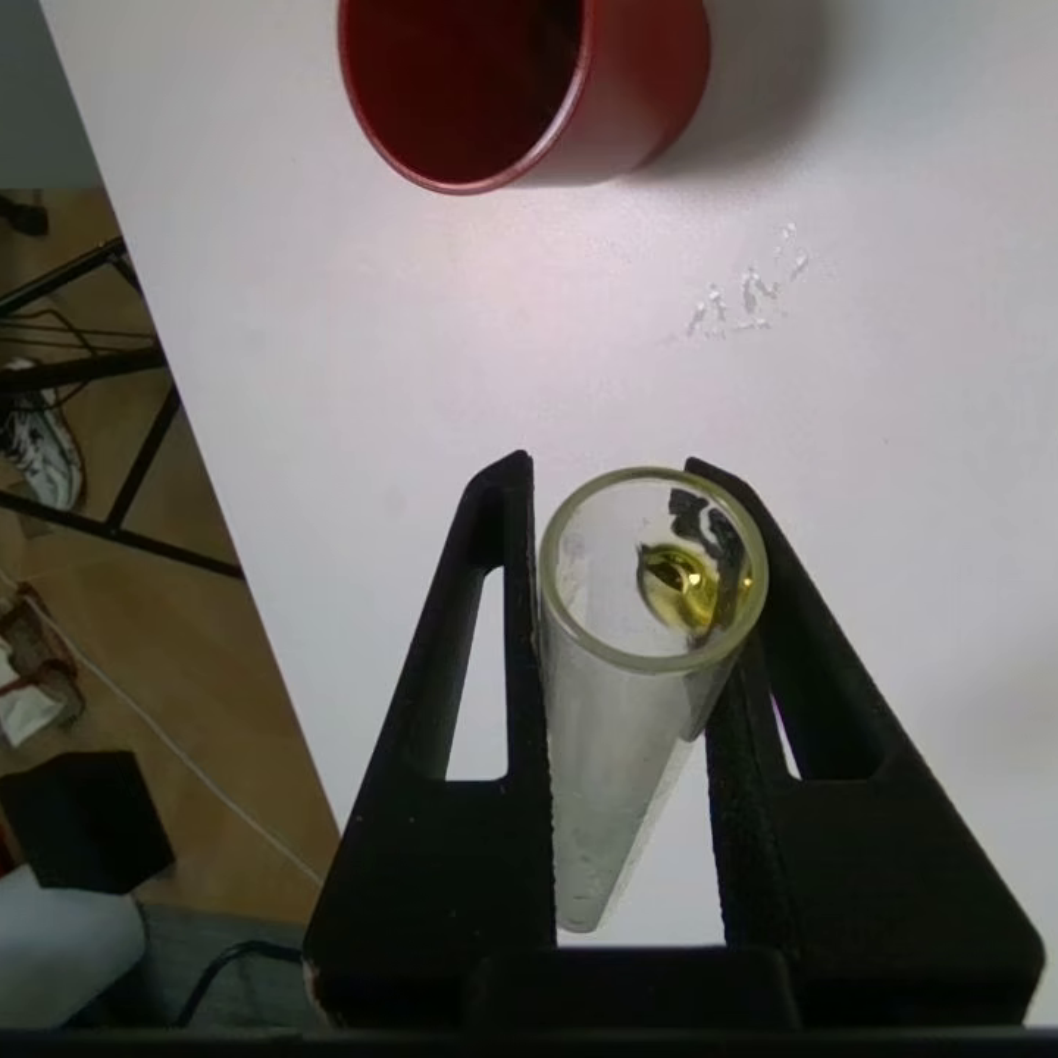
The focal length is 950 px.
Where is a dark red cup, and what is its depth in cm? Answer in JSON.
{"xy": [509, 90], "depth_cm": 31.7}
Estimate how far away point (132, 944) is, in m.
2.375
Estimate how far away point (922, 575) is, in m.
0.311
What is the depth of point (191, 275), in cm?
45.8
